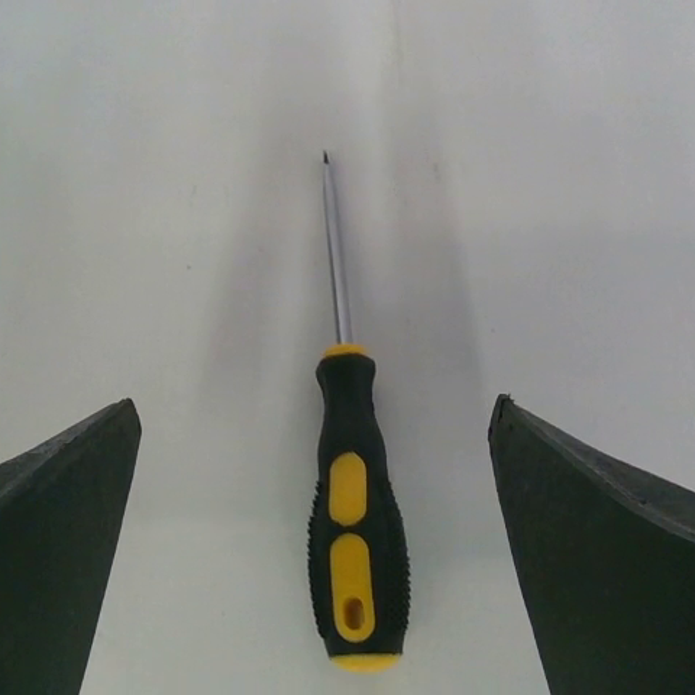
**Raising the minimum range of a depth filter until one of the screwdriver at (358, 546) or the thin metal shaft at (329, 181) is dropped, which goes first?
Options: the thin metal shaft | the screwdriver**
the screwdriver

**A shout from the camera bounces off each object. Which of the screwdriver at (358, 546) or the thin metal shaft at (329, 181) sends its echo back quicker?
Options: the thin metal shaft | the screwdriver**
the screwdriver

